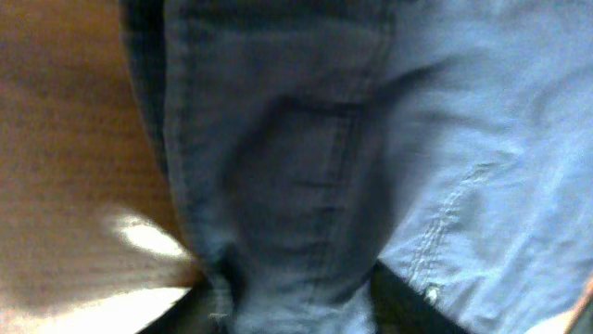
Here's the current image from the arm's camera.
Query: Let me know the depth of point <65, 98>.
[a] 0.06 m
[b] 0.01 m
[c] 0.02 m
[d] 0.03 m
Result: a
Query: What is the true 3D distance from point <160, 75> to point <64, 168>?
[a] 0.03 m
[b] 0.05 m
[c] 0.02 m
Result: a
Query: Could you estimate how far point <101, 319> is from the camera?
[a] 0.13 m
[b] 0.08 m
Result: b
